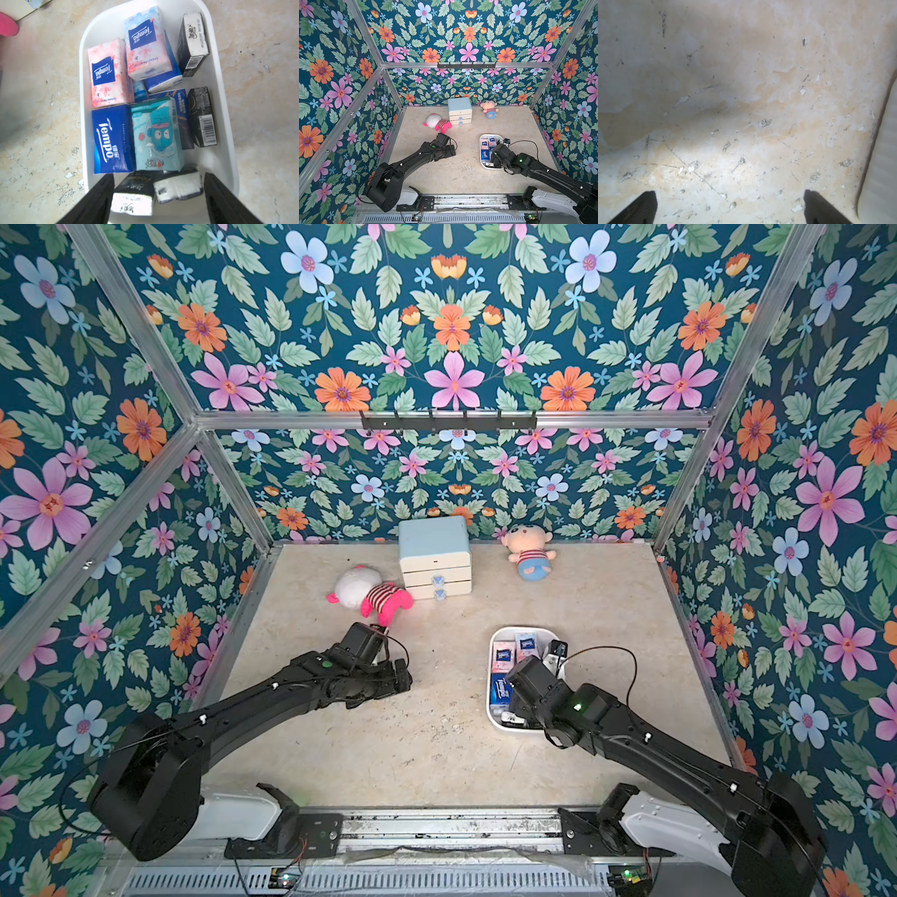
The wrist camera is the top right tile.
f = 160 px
Find the distance between the point at [709, 175] and the camera. Answer in millimeters.
144

Find the distance between the scuffed tabletop at [709, 65] and the camera. Answer in millimeters.
129

Find the distance between the point at [669, 84] and the camera. Answer in millimeters.
118

Find the distance between the point at [858, 7] and the camera. Answer in millimeters.
187

Find the distance between the point at [817, 196] and the camera. Answer in millimeters.
90

